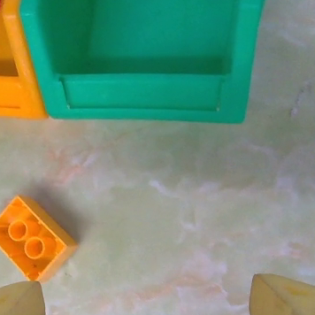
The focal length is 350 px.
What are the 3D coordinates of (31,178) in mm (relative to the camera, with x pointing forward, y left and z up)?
(241, 90, -15)

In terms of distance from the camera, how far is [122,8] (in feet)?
0.841

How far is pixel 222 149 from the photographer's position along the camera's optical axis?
0.742 feet

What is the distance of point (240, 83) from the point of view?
0.604ft

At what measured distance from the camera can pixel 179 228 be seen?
0.719 feet

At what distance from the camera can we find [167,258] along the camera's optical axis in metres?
0.216

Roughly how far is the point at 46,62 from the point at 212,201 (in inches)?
5.14

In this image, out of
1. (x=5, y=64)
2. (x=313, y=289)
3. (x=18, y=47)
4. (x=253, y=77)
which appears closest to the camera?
(x=313, y=289)

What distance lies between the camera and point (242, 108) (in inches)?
7.64

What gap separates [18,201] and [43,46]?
0.098 meters

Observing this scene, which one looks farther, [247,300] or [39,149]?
[39,149]

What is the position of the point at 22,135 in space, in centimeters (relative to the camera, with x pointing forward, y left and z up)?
(24.9, 10.0, 1.6)

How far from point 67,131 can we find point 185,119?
90 mm

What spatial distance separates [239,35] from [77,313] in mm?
189

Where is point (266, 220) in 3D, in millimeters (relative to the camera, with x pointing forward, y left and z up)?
(213, -66, -38)

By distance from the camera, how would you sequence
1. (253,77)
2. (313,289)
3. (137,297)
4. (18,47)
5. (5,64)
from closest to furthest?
(313,289), (18,47), (137,297), (253,77), (5,64)

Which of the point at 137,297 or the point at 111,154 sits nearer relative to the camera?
the point at 137,297

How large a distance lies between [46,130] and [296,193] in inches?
6.84

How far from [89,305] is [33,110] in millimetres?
129

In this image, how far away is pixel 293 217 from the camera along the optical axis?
0.693ft

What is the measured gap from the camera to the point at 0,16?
0.271 metres

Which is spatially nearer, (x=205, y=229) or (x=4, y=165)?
(x=205, y=229)

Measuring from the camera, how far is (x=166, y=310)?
0.209m
